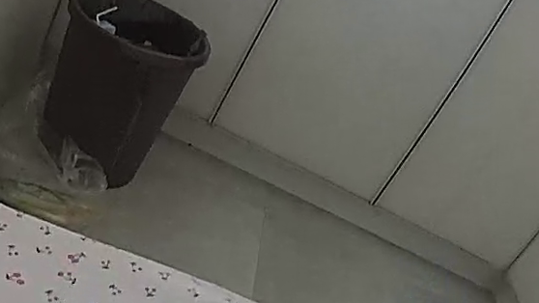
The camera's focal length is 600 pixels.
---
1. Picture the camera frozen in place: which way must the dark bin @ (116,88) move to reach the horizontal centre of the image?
Right
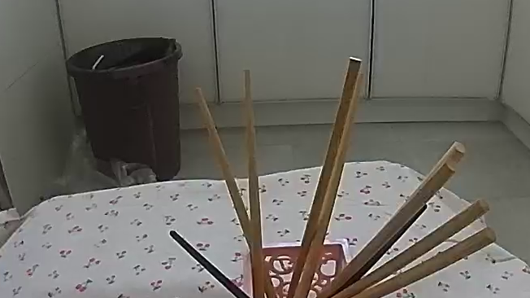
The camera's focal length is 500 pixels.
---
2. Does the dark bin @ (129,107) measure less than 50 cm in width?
Yep
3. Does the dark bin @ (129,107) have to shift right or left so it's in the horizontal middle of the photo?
Right
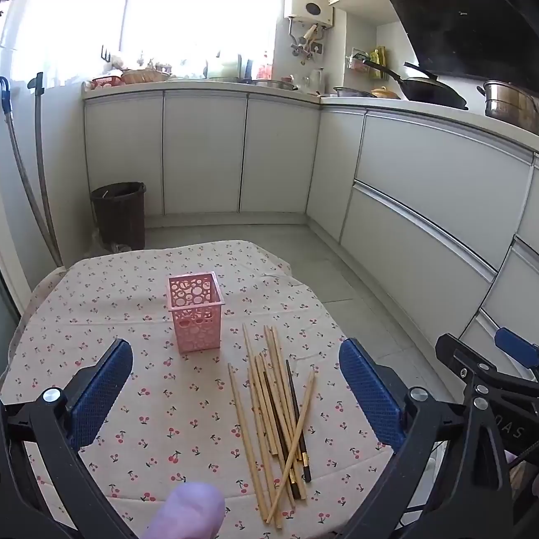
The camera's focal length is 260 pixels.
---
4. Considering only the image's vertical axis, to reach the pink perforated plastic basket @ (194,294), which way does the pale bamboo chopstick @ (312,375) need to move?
Up
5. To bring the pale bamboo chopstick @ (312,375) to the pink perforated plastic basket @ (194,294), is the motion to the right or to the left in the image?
Left
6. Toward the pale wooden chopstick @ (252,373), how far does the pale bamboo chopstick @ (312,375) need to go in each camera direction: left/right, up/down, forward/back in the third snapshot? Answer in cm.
Left 9.1 cm / up 0.6 cm / forward 0.7 cm
